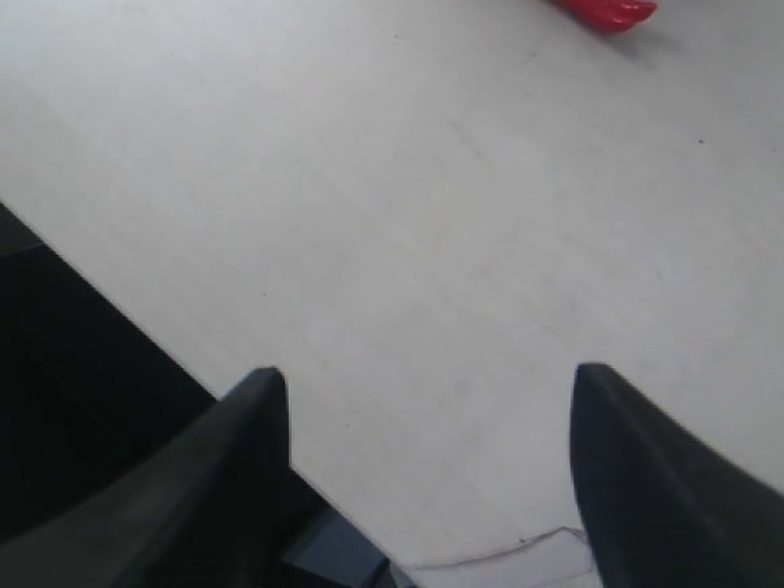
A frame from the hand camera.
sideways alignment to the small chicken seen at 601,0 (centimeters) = right by 7.5
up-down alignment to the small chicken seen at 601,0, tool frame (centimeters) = up by 6.6
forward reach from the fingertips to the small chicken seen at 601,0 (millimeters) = 198
